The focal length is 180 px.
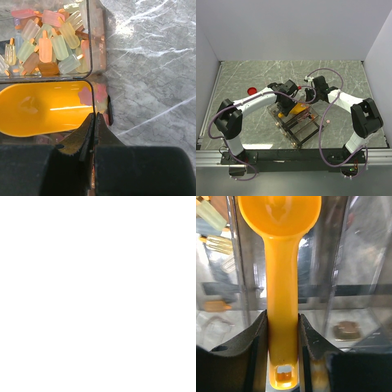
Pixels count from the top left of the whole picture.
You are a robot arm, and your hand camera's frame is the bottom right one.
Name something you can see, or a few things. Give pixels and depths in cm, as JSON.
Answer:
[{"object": "scoop", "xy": [280, 213], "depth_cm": 13.0}]

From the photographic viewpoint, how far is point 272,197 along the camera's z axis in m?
0.13

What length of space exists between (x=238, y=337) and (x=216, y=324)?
7.24 inches

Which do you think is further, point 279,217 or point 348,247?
point 348,247

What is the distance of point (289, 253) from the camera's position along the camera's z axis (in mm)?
122

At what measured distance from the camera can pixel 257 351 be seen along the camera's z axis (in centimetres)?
8.4

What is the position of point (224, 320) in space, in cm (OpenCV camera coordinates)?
(-9.9, 3.7, 25.0)

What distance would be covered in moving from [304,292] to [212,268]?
0.12 meters

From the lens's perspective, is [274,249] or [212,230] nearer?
[274,249]

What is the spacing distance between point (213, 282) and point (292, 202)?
0.458 ft

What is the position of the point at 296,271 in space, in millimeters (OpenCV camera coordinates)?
(2, -16, 128)

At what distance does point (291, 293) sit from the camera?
12.6 cm

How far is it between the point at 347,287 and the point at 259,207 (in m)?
0.15

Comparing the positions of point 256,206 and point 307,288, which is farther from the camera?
point 307,288

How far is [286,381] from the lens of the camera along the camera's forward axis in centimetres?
13.0

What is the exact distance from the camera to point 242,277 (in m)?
0.21

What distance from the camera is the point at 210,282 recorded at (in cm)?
21.4

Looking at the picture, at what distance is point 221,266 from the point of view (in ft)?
0.67
